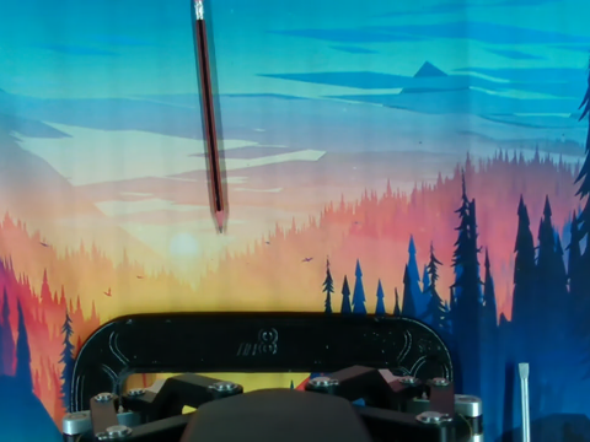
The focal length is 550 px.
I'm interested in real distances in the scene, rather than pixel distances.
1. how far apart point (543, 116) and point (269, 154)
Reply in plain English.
22.3 cm or so.
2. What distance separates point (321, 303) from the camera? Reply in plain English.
Estimated at 44.9 cm.
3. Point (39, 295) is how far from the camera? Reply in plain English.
Its depth is about 43.6 cm.
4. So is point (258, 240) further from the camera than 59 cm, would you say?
No
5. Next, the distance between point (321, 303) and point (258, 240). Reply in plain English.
Best guess: 7.3 cm.
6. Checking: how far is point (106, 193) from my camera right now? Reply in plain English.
The depth is 44.2 cm.
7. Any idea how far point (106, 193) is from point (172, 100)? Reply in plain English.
Roughly 9.2 cm in a straight line.
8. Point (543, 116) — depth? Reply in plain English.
45.6 cm, roughly.
